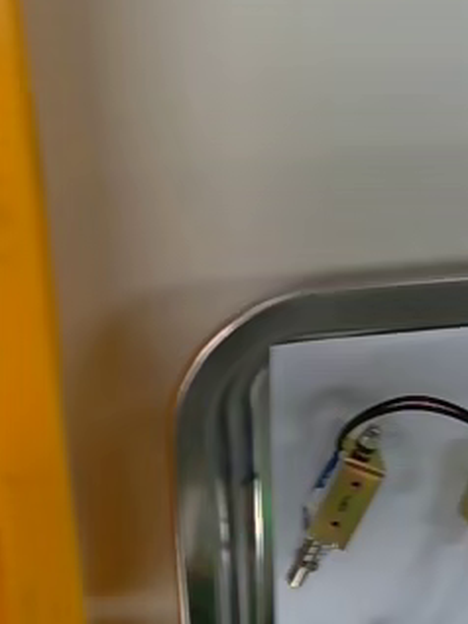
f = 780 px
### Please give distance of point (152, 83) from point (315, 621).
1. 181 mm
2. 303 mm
1

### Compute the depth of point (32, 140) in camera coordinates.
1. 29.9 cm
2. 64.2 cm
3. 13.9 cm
3

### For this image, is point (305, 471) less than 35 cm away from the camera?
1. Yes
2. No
1

